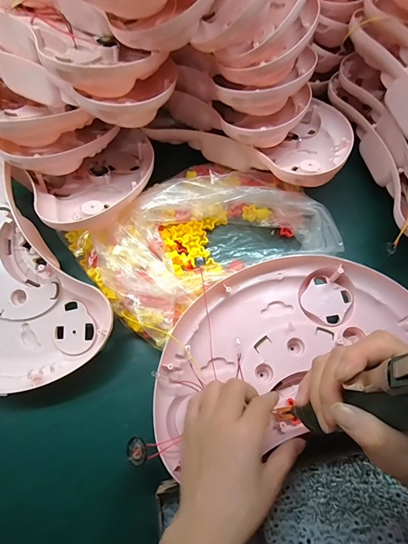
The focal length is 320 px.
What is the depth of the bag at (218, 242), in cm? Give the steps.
Endpoints: (114, 312), (320, 202)
Physical span ≈ 32.4 cm
Apparent span = sqrt((320 - 114)^2 + (312 - 202)^2) = 234 px
Distance = focal length * physical span / apparent span = 320 * 32.4 / 234 = 44.3 cm
